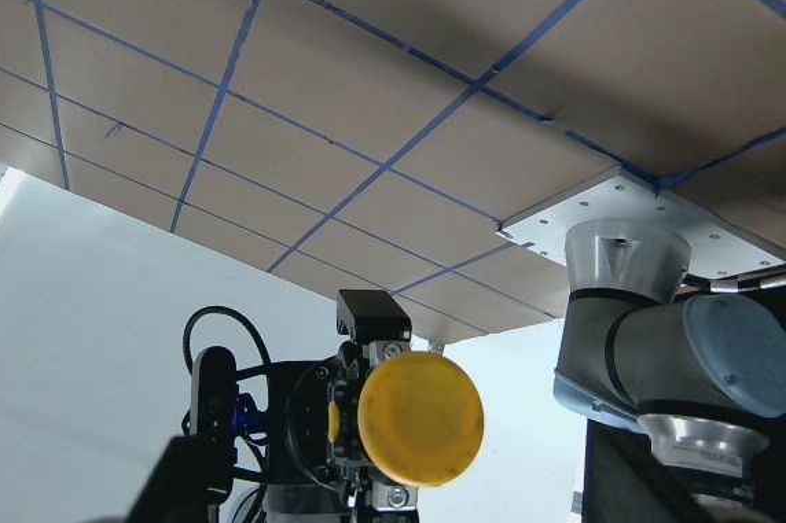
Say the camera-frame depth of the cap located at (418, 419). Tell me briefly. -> Roughly 228 millimeters from the viewpoint.
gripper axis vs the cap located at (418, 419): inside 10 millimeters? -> No.
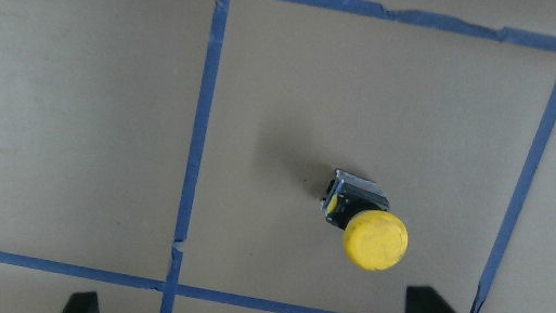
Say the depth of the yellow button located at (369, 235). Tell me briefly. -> Roughly 324 millimeters from the viewpoint.
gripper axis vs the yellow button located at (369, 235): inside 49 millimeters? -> No.
